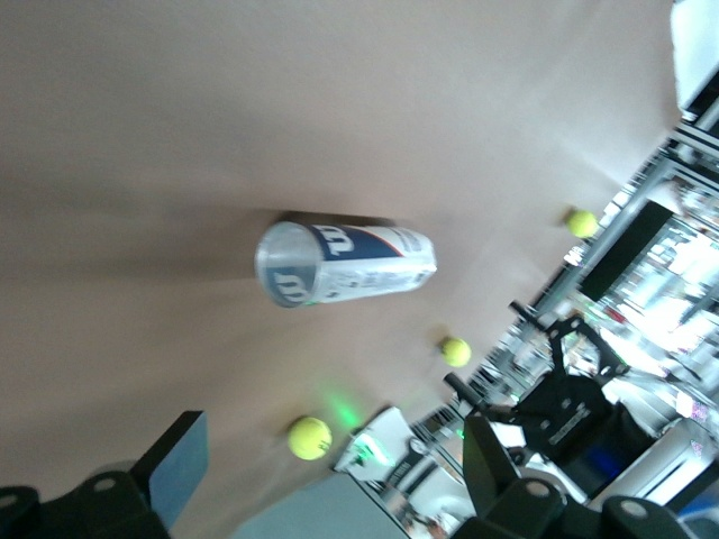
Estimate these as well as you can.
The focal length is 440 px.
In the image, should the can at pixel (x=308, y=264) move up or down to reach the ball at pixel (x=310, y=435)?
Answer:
Down.
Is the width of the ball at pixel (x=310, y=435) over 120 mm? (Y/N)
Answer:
N.
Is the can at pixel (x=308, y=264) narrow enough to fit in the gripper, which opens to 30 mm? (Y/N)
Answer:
N.
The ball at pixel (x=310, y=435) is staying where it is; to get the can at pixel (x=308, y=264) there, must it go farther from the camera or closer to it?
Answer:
Farther.
